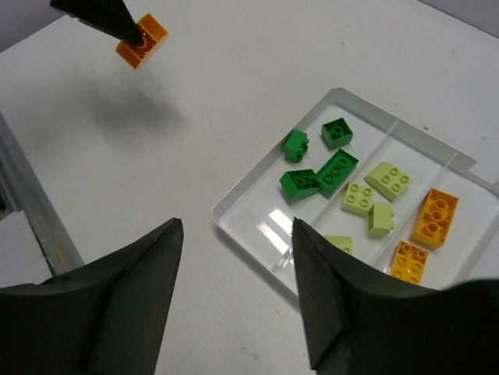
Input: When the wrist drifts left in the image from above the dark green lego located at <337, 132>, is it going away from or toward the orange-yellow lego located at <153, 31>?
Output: toward
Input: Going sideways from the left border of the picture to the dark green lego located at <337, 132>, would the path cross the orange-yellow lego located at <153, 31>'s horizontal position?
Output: yes
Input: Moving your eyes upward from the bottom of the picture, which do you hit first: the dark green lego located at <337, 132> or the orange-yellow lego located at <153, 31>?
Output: the dark green lego
